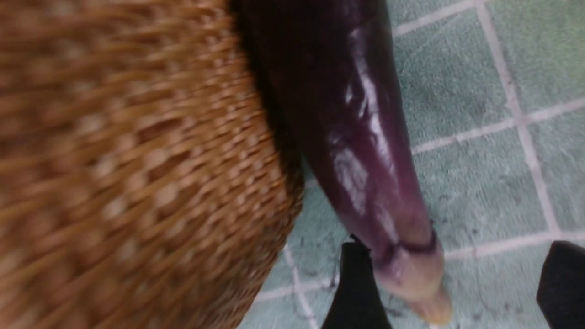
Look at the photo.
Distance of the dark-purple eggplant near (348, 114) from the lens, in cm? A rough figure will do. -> around 11 cm
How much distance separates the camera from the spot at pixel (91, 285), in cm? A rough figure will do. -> around 7 cm
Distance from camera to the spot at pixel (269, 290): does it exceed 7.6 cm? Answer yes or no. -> yes
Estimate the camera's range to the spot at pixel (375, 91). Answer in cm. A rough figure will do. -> around 11 cm
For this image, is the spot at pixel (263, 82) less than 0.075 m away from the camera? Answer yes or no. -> no
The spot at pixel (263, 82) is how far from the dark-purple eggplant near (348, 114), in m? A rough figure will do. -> around 0.03 m
